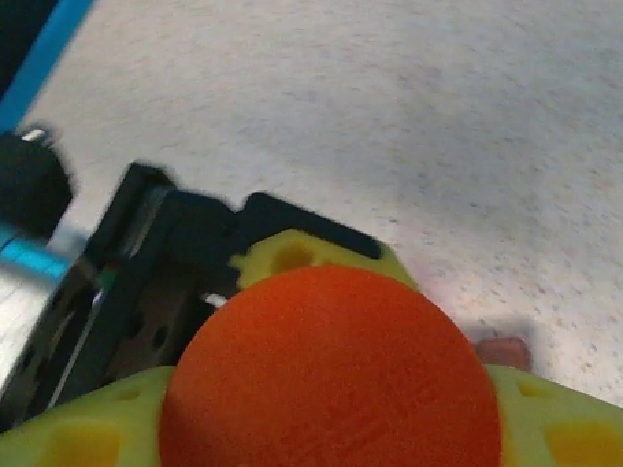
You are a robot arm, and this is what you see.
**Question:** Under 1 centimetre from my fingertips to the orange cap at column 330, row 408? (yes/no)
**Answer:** No.

